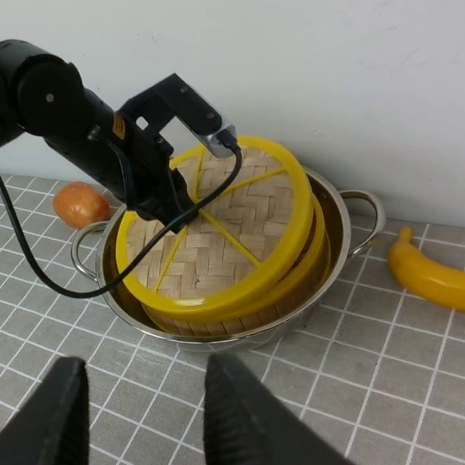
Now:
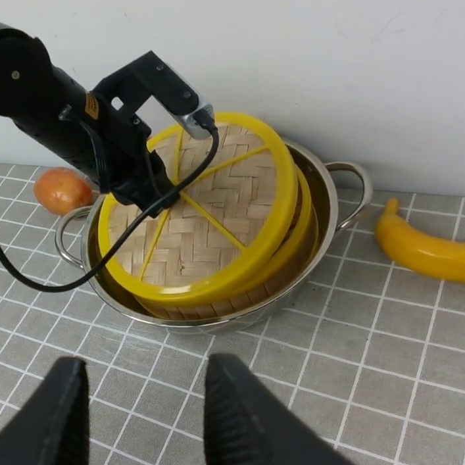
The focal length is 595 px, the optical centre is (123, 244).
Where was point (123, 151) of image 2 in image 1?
[147, 169]
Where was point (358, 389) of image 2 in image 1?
[366, 412]
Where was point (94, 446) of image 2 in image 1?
[100, 454]
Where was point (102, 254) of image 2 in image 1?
[120, 267]
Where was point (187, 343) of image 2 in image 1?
[198, 359]
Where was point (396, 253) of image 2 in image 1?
[408, 280]
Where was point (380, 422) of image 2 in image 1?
[387, 446]
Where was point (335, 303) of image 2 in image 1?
[346, 327]
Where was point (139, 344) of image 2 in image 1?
[149, 357]
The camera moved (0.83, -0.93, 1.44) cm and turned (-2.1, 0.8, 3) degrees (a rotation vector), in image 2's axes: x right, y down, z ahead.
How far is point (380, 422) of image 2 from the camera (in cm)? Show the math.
Same point in image 1: (387, 446)
Lens distortion: small
Without the rotation = (387, 446) rotated by (2.1, -0.8, -3) degrees = (384, 407)
Shift in y = 407 - 422 = -15 px
Pixels from centre = 407 - 244 = 163 px
Depth = (focal length · move down - pixels from centre · move ahead) / shift = (595 · (-0.93) - 163 · 1.44) / (-15) = (-553.35 - 234.72) / (-15) = -788.07 / (-15) = 52.5 cm
